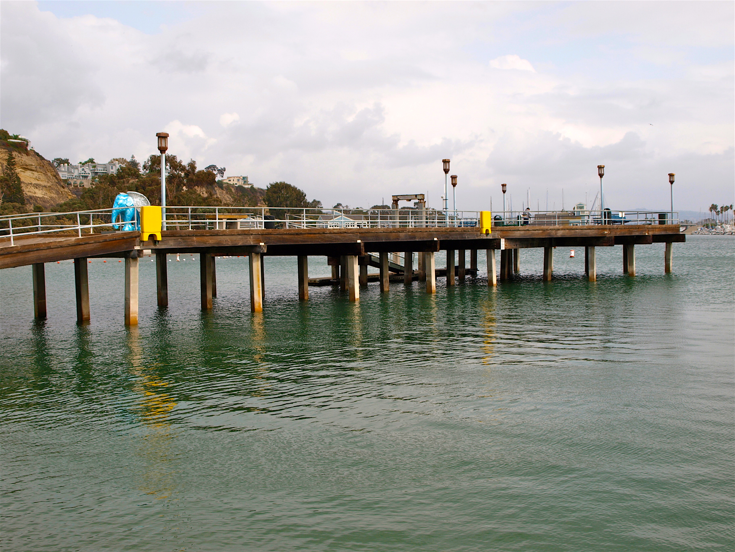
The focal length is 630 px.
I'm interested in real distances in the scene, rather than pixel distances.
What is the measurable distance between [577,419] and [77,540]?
9436mm

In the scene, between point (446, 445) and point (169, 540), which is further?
point (446, 445)

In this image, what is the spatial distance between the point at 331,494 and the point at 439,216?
29.6 meters

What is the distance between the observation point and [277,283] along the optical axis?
50.2 metres

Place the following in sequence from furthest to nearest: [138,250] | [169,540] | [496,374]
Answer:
[138,250] > [496,374] > [169,540]

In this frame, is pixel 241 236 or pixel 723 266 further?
pixel 723 266

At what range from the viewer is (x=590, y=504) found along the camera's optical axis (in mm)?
9328

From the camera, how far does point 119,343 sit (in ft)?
72.1

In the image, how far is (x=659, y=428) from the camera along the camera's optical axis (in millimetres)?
12438

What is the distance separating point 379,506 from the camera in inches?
368

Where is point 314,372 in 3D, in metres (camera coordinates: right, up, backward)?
(-1.48, -2.68, -17.47)

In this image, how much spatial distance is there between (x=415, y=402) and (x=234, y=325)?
44.3 ft

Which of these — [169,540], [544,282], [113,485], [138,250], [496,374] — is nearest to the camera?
[169,540]

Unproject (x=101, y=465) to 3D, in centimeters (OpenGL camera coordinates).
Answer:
(-461, -328, -1088)

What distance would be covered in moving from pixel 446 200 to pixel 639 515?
3485cm

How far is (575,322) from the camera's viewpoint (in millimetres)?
25656

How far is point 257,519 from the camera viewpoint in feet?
29.5

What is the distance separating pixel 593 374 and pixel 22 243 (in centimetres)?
1904

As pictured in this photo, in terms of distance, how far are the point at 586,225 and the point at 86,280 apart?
1150 inches

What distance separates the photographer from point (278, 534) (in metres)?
8.59

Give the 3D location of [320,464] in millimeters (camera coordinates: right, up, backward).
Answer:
(-813, -3263, -10875)

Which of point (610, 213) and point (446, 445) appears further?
point (610, 213)

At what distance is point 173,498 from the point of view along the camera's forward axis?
9.66 metres
